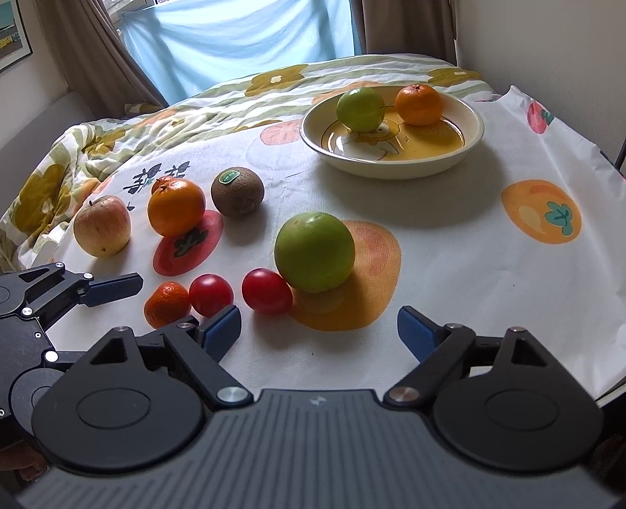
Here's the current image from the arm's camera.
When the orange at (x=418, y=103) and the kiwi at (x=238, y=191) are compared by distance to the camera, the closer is the kiwi.
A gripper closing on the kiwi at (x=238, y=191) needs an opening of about 4.9 centimetres.
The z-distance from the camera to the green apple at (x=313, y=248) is 17.9 centimetres.
